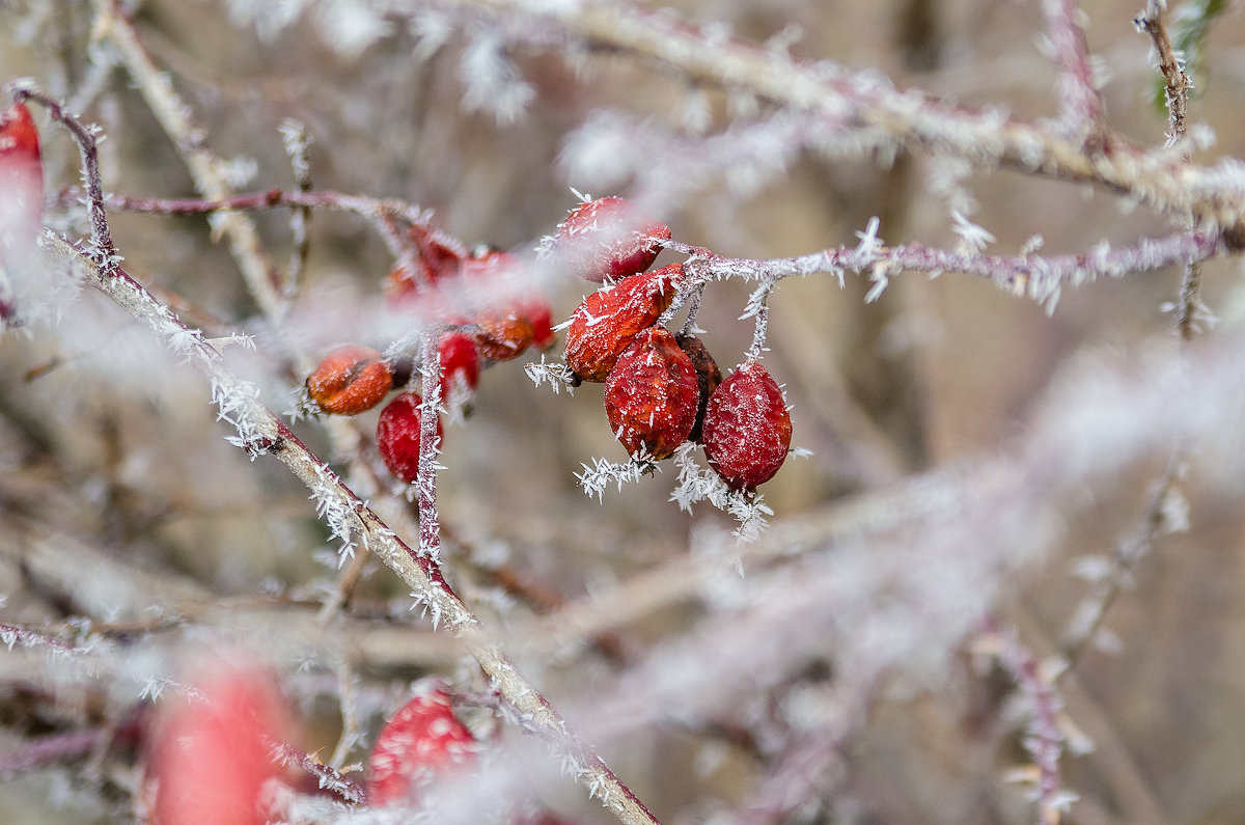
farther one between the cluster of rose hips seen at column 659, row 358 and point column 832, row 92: point column 832, row 92
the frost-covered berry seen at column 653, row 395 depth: 0.102 metres
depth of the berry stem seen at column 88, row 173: 0.103 metres
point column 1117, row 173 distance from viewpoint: 0.110 metres
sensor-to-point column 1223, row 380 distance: 0.099 metres
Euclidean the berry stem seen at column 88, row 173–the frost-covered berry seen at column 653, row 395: 0.065 metres
